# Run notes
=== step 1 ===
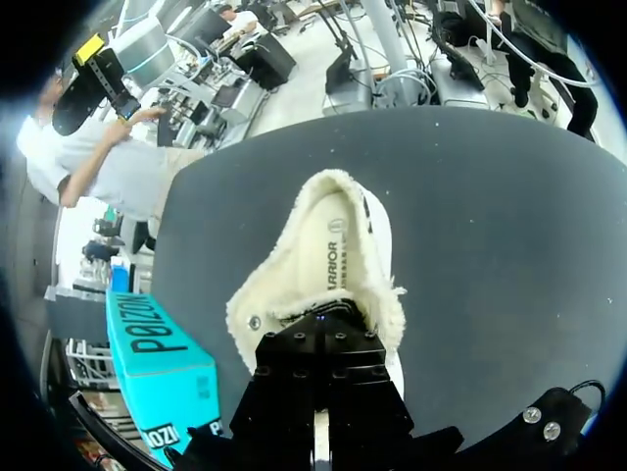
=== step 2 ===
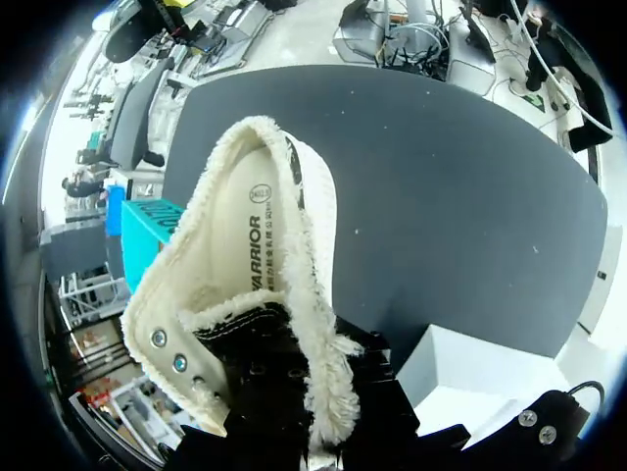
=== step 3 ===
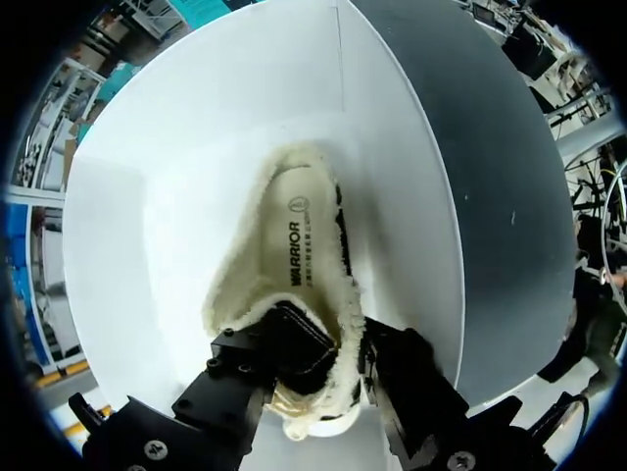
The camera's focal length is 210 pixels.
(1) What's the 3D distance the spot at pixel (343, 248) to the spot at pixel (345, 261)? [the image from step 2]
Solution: 20 millimeters.
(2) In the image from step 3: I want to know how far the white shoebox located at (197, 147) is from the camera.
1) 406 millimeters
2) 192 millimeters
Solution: 2
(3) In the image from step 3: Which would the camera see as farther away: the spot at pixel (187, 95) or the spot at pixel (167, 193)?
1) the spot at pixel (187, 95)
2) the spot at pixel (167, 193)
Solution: 2
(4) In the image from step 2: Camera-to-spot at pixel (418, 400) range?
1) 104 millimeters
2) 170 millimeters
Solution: 2
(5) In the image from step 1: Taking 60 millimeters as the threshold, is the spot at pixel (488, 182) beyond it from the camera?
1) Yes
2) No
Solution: 1
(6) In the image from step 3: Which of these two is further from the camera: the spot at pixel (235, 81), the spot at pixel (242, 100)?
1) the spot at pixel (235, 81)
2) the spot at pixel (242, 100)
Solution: 2
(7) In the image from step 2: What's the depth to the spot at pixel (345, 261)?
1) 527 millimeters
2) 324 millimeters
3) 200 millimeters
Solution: 2
